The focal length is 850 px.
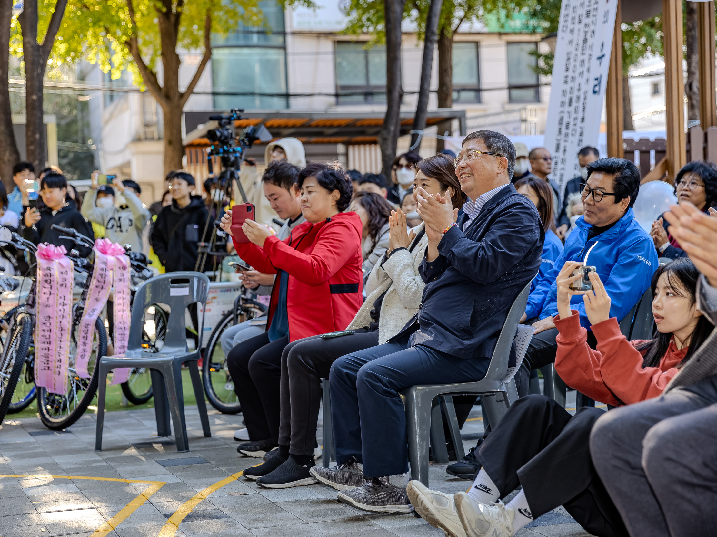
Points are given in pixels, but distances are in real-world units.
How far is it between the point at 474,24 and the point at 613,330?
24874 millimetres

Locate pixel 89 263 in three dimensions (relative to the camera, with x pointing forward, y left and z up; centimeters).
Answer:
(605, 193, 4)

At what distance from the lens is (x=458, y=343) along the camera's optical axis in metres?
3.57

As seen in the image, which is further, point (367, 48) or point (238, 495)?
point (367, 48)

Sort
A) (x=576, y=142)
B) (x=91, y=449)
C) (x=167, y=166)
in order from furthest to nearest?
(x=167, y=166)
(x=576, y=142)
(x=91, y=449)

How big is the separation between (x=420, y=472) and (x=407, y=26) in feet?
77.3

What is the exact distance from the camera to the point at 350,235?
14.7 ft

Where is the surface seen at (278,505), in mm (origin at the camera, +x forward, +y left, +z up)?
(3845, 364, -1077)

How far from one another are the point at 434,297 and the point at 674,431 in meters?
1.59

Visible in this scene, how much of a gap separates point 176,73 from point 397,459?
13.2 m

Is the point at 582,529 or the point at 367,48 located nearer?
the point at 582,529

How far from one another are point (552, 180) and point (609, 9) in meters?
1.79

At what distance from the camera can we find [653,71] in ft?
105

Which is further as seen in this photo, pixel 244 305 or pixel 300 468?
pixel 244 305

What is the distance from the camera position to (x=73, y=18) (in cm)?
1624

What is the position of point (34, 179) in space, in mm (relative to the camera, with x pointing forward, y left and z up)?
(8965, 3448, 947)

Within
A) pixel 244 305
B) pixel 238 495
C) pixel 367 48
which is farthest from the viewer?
pixel 367 48

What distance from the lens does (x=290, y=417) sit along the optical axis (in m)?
4.27

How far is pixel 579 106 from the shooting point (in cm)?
858

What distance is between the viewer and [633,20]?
391 inches

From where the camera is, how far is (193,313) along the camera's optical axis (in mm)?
7675

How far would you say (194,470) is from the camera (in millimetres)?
4601

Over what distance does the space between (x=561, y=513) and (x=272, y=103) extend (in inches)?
865
